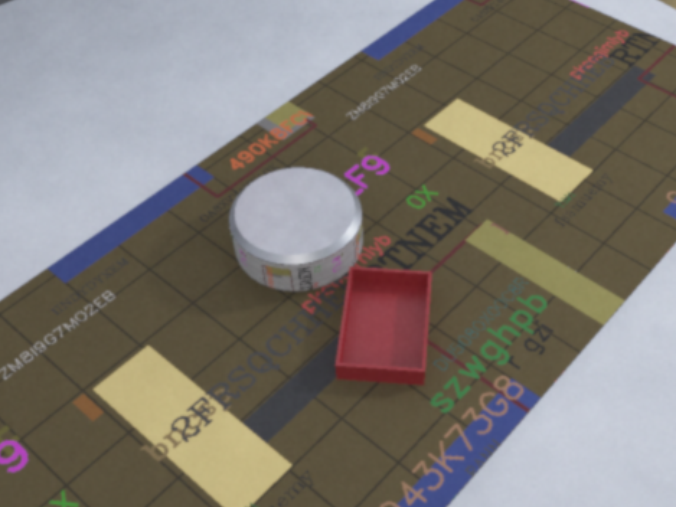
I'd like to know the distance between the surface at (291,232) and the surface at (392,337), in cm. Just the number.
9.1
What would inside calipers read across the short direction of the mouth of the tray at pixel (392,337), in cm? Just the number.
4.8
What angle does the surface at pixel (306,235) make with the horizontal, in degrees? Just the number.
0
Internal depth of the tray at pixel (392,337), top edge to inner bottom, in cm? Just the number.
1.3
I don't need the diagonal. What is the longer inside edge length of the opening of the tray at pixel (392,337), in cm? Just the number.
7.1
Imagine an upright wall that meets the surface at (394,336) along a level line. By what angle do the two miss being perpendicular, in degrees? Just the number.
0
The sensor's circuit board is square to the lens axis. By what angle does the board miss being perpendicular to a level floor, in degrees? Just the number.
49
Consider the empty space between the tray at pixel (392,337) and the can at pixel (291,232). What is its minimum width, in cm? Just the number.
0.4
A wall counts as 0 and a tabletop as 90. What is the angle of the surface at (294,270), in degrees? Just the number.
2
